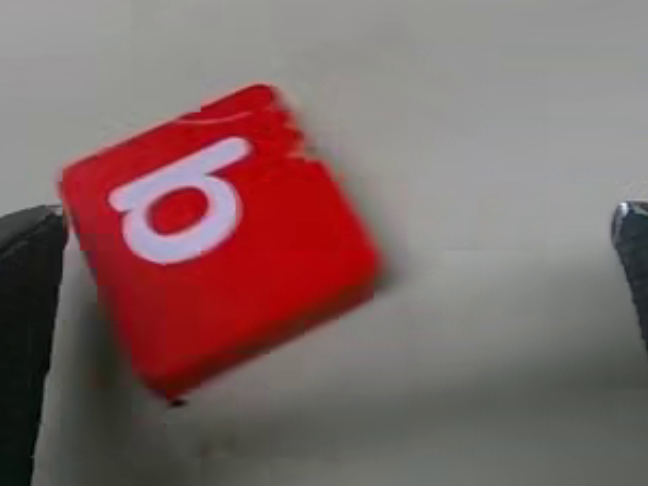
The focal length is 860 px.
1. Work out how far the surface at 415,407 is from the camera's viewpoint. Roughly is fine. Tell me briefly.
Roughly 10 centimeters from the viewpoint.
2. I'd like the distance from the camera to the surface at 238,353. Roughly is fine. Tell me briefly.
10 centimeters from the camera.
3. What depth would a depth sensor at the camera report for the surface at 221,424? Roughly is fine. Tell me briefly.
Around 10 centimeters.
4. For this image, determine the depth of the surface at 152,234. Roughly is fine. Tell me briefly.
That's 11 centimeters.
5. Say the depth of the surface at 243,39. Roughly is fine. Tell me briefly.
13 centimeters from the camera.
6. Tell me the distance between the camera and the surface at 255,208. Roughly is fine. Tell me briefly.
11 centimeters.
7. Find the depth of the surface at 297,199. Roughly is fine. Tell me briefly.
Depth: 11 centimeters.
